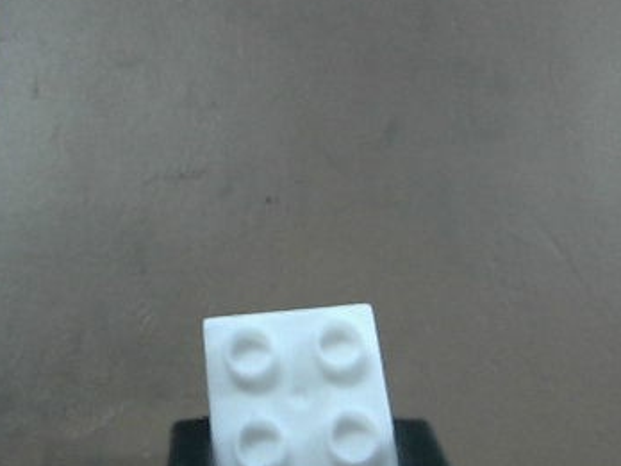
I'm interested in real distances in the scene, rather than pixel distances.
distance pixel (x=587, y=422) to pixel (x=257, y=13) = 13.8 cm
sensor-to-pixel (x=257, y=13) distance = 23.5 cm
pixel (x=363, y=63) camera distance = 23.5 cm
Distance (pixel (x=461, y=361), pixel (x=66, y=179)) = 10.8 cm
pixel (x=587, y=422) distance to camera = 20.8 cm
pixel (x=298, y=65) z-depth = 23.1 cm
